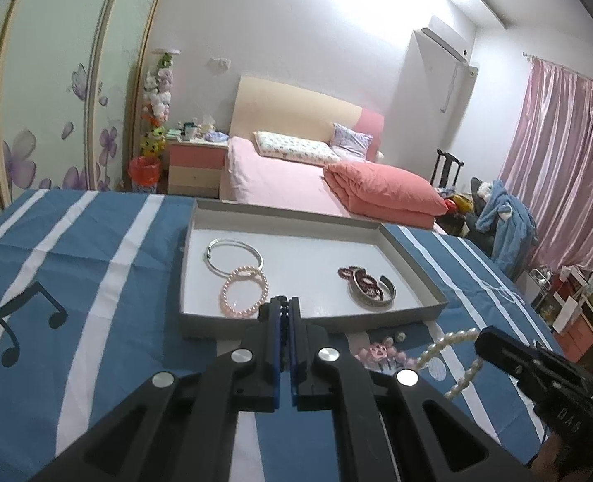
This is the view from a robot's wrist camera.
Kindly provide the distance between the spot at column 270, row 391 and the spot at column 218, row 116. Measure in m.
~2.29 m.
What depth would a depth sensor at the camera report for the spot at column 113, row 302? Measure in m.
~0.20 m.
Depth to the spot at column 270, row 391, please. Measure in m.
~0.07 m.
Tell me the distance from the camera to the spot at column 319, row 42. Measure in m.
~1.78 m.
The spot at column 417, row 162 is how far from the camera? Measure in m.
~2.79 m.
